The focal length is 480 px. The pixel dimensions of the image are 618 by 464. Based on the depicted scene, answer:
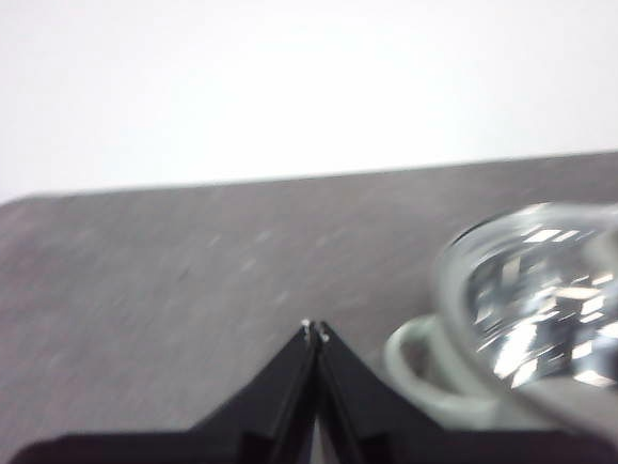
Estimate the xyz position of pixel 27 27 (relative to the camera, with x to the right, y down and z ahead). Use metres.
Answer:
(-0.383, -0.278, 0.670)

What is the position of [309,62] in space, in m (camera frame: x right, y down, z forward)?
(0.000, -0.252, 0.726)

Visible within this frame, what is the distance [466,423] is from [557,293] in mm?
158

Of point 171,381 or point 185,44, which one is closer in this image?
point 171,381

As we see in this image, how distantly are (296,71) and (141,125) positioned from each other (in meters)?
0.250

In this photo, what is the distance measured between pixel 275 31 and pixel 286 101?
0.326 feet

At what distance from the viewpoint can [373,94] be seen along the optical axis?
761mm

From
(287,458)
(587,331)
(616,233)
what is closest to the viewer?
(287,458)

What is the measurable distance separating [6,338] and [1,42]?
0.425 meters

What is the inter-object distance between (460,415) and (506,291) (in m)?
0.143

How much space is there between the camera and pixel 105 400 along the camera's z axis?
41.5 centimetres

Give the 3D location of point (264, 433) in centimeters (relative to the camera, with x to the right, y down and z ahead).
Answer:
(-0.7, 3.1, 7.5)

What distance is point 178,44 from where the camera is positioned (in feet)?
2.288

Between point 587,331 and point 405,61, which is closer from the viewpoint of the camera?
point 587,331

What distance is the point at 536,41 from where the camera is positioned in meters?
0.739

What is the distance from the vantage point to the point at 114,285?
22.14 inches

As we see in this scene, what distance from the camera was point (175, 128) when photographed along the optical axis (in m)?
0.756

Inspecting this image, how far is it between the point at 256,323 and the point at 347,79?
0.429 metres

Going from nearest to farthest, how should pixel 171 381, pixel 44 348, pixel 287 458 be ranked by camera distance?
pixel 287 458
pixel 171 381
pixel 44 348

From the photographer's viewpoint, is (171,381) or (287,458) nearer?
(287,458)

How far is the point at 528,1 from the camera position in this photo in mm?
710

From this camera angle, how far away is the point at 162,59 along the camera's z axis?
70.5cm

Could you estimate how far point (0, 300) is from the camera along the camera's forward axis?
0.552 m
